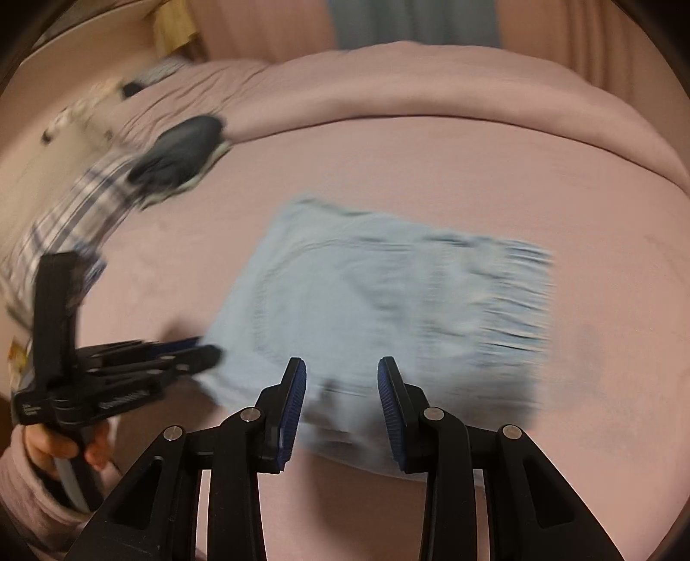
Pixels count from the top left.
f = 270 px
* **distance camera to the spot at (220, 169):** 483 millimeters
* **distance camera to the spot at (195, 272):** 281 millimeters
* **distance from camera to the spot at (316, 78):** 598 millimeters
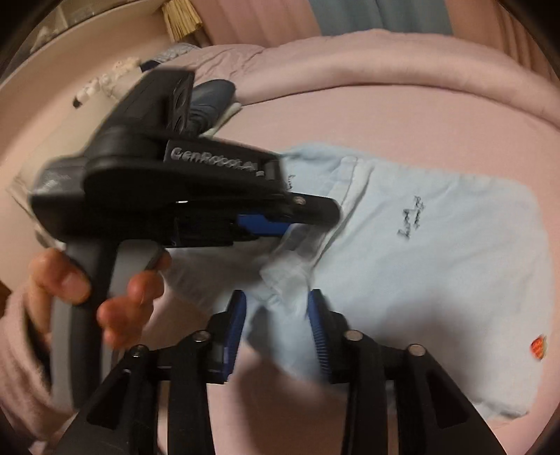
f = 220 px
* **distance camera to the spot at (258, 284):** 153 millimeters
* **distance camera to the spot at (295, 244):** 153 millimeters
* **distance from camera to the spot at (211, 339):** 76 millimeters
